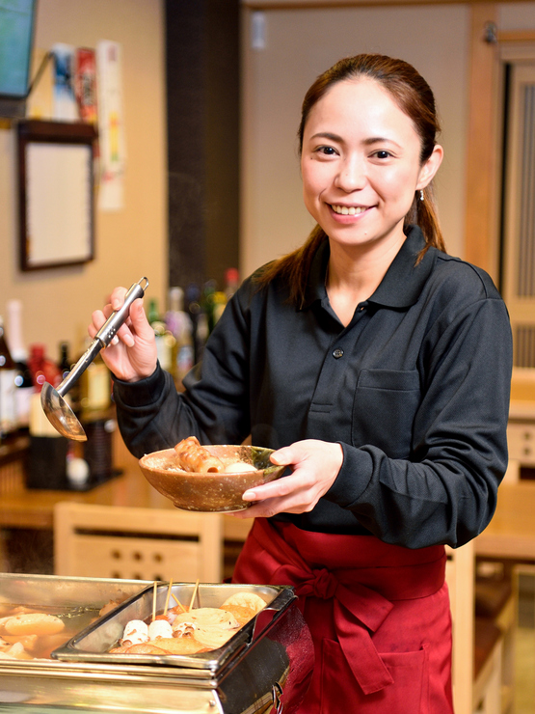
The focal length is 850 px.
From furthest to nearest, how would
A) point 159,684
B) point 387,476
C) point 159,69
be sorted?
1. point 159,69
2. point 387,476
3. point 159,684

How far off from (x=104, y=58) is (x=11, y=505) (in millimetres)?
1626

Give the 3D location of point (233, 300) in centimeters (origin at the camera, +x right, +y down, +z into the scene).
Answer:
(-5, -9, 131)

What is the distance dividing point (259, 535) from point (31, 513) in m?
1.01

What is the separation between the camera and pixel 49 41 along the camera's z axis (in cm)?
260

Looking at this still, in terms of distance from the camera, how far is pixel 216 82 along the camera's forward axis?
11.8 ft

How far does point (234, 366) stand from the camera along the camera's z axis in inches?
51.0

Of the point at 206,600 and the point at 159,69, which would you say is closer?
the point at 206,600

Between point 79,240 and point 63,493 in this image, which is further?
point 79,240

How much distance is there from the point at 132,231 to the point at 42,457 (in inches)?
50.6

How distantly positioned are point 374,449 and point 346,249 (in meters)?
0.34

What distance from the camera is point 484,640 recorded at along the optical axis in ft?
6.86

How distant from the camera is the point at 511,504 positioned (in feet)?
7.09

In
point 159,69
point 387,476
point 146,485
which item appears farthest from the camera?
point 159,69

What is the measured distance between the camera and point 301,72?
392cm

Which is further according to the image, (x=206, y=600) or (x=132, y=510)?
(x=132, y=510)

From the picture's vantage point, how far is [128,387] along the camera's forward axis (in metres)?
1.17

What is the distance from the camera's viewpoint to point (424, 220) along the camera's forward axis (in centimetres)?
126

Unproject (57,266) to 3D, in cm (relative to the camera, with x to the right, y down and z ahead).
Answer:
(-66, -28, 265)

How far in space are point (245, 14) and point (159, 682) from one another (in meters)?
3.68

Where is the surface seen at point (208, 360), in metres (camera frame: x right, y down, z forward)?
(-0.09, 0.01, 1.31)

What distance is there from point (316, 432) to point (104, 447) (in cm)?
130

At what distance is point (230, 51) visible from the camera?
3750mm
